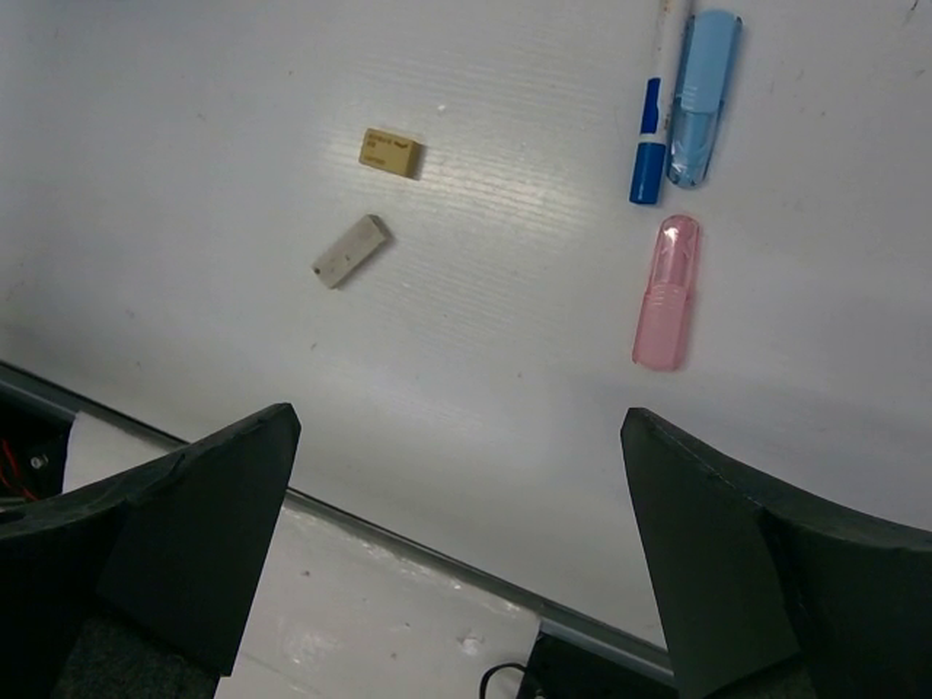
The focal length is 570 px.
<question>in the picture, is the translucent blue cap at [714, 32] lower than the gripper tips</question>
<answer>No.</answer>
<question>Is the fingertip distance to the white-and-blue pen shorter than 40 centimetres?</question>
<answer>yes</answer>
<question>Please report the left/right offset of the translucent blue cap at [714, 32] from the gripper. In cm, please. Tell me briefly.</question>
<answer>Close to 12.2 centimetres to the right.</answer>
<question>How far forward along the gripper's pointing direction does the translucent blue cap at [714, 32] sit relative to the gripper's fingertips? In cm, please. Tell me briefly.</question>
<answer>Around 22.1 centimetres forward.</answer>
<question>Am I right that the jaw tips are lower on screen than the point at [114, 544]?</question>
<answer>No.</answer>
